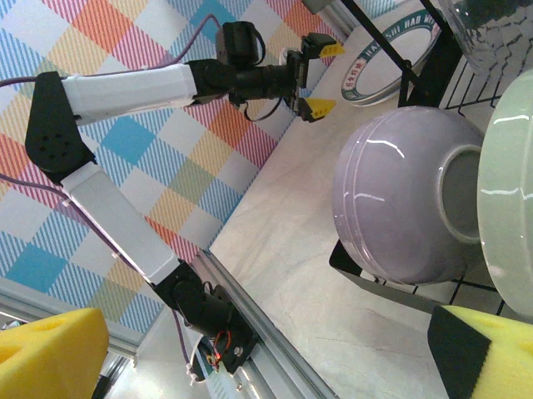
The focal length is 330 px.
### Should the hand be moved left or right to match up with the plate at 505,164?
Right.

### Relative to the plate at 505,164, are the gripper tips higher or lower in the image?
Lower.

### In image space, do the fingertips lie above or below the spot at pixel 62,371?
Above.

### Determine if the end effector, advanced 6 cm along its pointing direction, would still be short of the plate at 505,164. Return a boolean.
True

